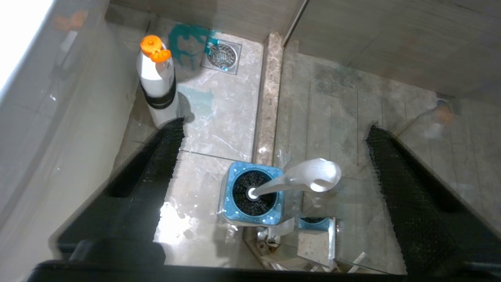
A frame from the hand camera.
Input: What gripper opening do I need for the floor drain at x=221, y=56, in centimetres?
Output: 9.4
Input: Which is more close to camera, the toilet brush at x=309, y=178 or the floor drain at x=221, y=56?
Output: toilet brush
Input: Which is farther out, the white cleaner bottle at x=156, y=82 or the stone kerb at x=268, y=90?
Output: stone kerb
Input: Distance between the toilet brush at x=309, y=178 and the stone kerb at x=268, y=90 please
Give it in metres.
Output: 0.490
